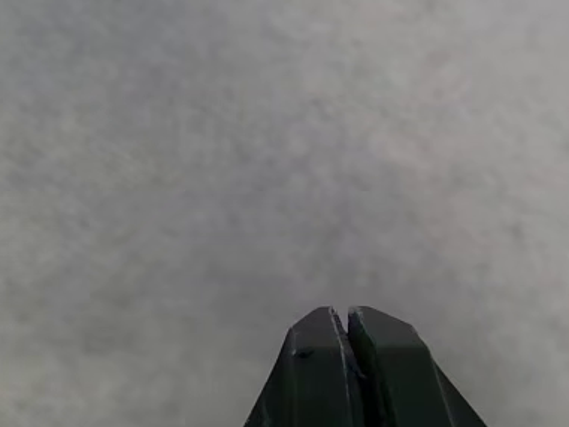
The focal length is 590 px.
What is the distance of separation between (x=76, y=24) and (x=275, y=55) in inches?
1.74

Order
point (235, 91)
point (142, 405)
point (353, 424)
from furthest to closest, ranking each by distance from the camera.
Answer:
1. point (235, 91)
2. point (142, 405)
3. point (353, 424)

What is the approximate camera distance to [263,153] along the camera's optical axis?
128 millimetres

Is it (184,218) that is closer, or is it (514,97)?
(184,218)

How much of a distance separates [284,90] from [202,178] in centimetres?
3.1

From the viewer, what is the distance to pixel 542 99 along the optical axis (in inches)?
6.44

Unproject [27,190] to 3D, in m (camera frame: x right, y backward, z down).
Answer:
(-0.048, -0.111, -0.004)

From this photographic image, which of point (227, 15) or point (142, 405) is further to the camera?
point (227, 15)

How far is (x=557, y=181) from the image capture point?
150 mm

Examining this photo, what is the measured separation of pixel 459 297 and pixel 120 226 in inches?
2.82

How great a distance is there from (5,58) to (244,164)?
5.3 centimetres

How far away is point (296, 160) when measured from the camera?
0.130 meters

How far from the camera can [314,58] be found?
0.144 meters

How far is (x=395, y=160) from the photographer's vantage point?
5.42 inches

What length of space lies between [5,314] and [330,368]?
2.41 inches

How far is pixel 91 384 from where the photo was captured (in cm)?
9.8

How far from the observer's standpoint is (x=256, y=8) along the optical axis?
0.478 ft

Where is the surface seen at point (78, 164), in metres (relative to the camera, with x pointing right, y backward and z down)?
(-0.040, -0.115, -0.009)

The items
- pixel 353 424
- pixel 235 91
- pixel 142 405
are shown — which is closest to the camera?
pixel 353 424

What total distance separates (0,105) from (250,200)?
0.173 feet

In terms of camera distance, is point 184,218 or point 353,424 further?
point 184,218

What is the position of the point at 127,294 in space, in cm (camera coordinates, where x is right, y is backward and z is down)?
(-2.9, -10.7, 1.5)

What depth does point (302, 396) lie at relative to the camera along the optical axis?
6.7 cm
